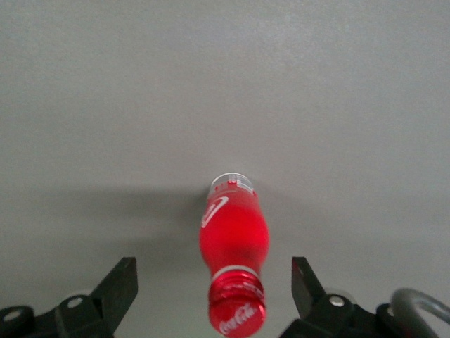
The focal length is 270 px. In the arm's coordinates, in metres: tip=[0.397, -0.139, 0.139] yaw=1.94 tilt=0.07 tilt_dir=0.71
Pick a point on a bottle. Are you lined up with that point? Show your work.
Bottle: at (233, 232)
Where the gripper would land: (211, 262)
Error right in the picture ≈ 0.013 m
Error up in the picture ≈ 0.020 m
Picture right, in the arm's axes = (cos(yaw), sin(yaw)) = (cos(1.94), sin(1.94)) = (-0.361, 0.933)
Picture up, in the arm's axes = (-sin(yaw), cos(yaw)) = (-0.933, -0.361)
Move = error right × picture right + error up × picture up = 0.013 × (-0.361, 0.933) + 0.020 × (-0.933, -0.361) = (-0.023, 0.005) m
Target = tip + move = (0.397, -0.139) + (-0.023, 0.005) = (0.374, -0.134) m
Distance to move = √((-0.023)² + 0.005²) = 0.024 m
Lined up (within 0.02 m)? 0.024 ≥ 0.02, so no
